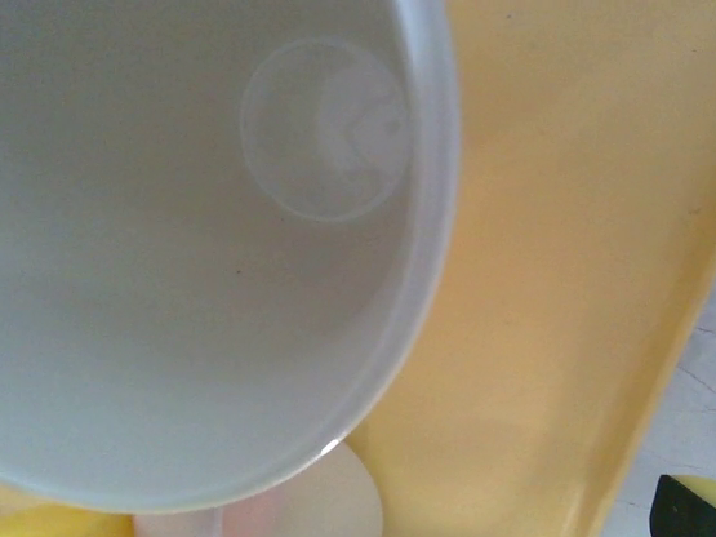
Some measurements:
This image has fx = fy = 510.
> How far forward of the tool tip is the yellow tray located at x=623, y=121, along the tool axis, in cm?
approximately 6.8 cm
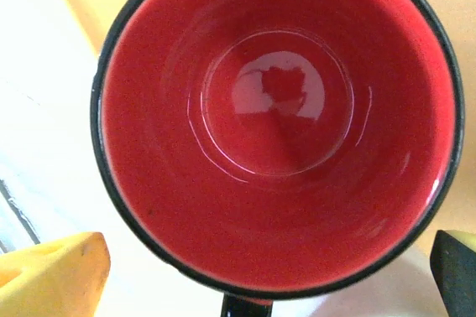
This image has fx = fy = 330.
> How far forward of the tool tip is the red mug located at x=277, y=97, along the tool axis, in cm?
approximately 7.3 cm
